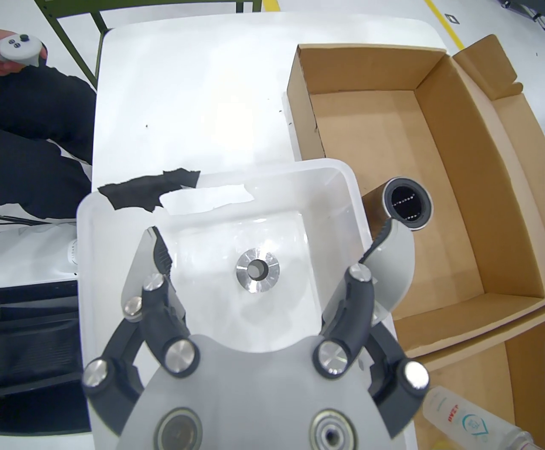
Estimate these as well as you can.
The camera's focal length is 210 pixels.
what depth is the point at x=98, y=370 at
63 millimeters
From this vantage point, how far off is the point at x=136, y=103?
265 millimeters
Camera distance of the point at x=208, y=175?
142 millimeters
